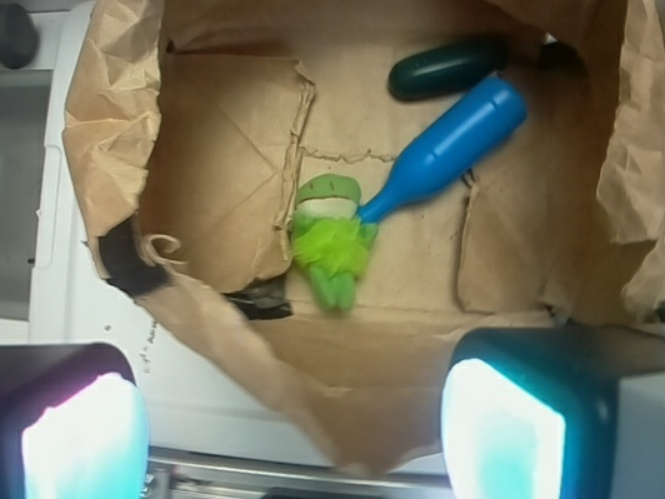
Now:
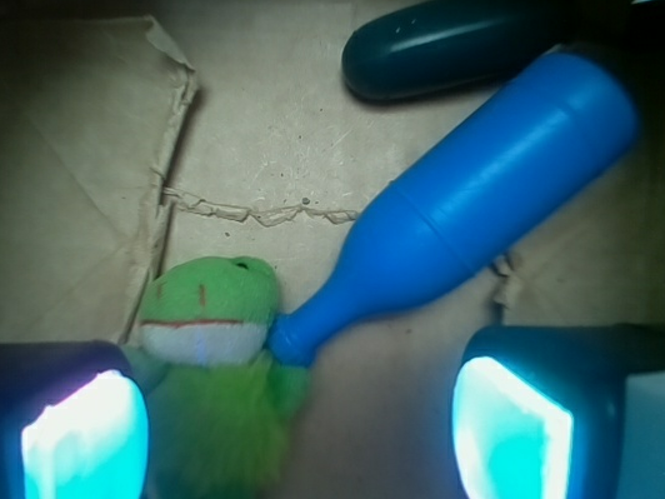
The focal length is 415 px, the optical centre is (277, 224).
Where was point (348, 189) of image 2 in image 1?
[391, 144]
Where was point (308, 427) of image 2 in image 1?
[372, 263]
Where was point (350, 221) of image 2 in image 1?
[392, 161]
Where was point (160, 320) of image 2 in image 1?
[314, 197]
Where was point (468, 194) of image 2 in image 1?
[449, 141]
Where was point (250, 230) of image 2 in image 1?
[341, 166]
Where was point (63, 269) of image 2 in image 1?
[243, 186]
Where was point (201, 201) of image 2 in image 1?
[316, 151]
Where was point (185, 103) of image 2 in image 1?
[309, 100]
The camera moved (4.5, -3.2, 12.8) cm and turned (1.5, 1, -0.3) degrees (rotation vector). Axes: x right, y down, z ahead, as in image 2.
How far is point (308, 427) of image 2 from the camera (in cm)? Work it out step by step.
Match in image 1: (372, 263)
Lens distortion: small
Without the rotation = (372, 263) rotated by (-1.5, -1, 0.3) degrees = (364, 274)
Disparity in y = 274 - 427 = -153 px
Pixels from centre = 274 - 224 = 50 px
Depth = (focal length * move down - pixels from centre * move ahead) / disparity = (415 * (-3.2) - 50 * 12.8) / (-153) = (-1328 - 640) / (-153) = -1968 / (-153) = 12.9 cm
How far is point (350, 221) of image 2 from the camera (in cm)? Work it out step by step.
Match in image 1: (392, 161)
Lens distortion: small
Without the rotation = (392, 161) rotated by (-1.5, -1, 0.3) degrees = (384, 173)
Disparity in y = 173 - 221 = -48 px
Pixels from centre = 173 - 224 = -51 px
Depth = (focal length * move down - pixels from centre * move ahead) / disparity = (415 * (-3.2) - (-51) * 12.8) / (-48) = (-1328 - (-652.8)) / (-48) = -675.2 / (-48) = 14.1 cm
